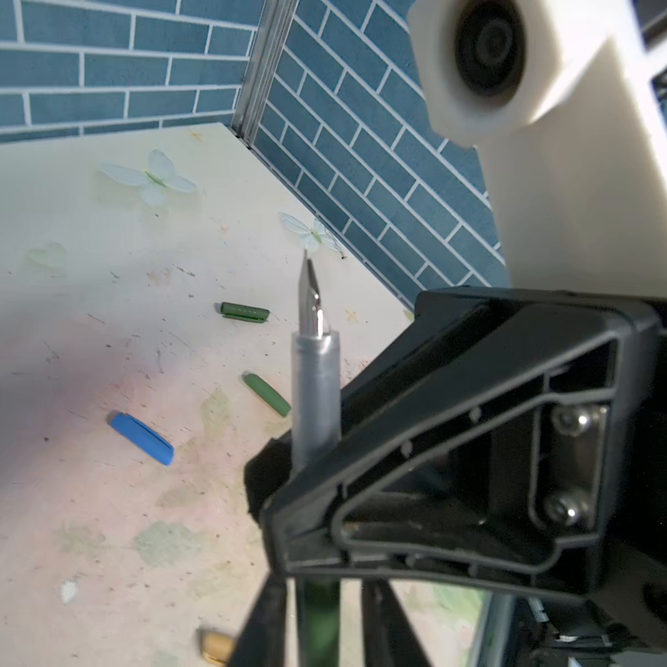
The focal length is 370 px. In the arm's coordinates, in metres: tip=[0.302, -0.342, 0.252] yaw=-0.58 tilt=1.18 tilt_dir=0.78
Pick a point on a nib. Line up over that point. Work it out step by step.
Nib: at (312, 320)
Where the gripper would land: (319, 581)
Offset right in the image ~ -0.024 m
Offset up in the image ~ 0.037 m
Image right, in the arm's axes = (cos(yaw), sin(yaw)) = (cos(-0.58), sin(-0.58)) = (0.836, -0.548)
Image up, in the arm's axes = (-sin(yaw), cos(yaw)) = (0.548, 0.836)
Move = offset right * image right + offset up * image up = -0.024 * (0.836, -0.548) + 0.037 * (0.548, 0.836) = (0.000, 0.044) m
Target = tip + move = (0.302, -0.342) + (0.000, 0.044) = (0.302, -0.298) m
Distance to move = sqrt(0.000**2 + 0.044**2) = 0.044 m
Lined up before moving (within 0.02 m)? 0.044 >= 0.02, so no
